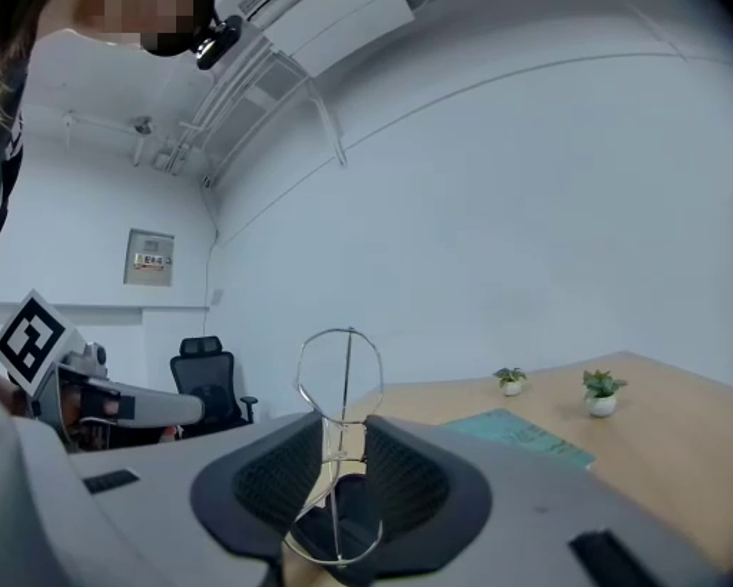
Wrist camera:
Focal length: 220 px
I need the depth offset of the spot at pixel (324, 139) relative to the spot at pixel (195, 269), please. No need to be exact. approximately -0.5 m
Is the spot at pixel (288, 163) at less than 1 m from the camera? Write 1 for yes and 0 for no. 0
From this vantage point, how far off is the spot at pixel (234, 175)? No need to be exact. approximately 2.0 m
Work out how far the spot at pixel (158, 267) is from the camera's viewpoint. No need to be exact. approximately 1.5 m
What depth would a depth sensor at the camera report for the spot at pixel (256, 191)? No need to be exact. approximately 1.7 m
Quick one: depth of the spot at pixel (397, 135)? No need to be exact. approximately 1.1 m
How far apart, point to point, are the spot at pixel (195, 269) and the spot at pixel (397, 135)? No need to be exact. approximately 2.2 m
